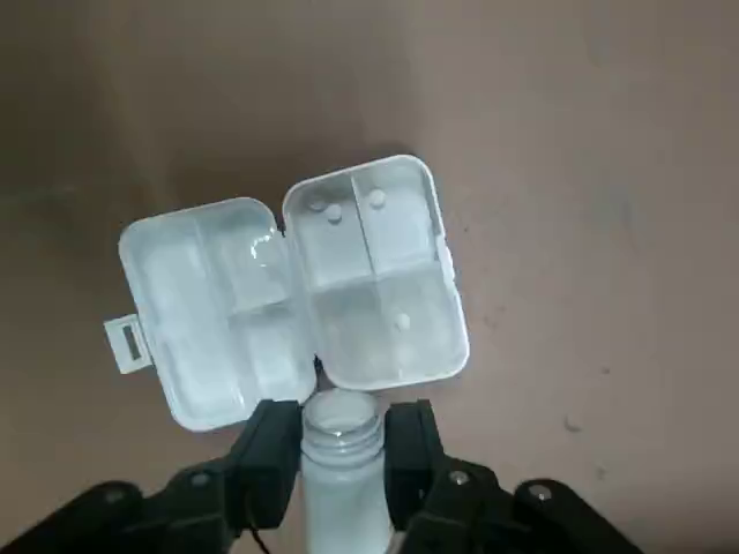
Q: Checking: how far is the box at <301, 287> from my camera right now?
A: 22.5 cm
Q: Find the uncapped white bottle and give the pixel.
A: <340, 492>
Q: If you stretched a string from pixel <417, 266> straight to pixel <435, 53>, how long would it be?
A: 10.5 cm
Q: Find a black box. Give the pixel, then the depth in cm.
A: can't see any black box
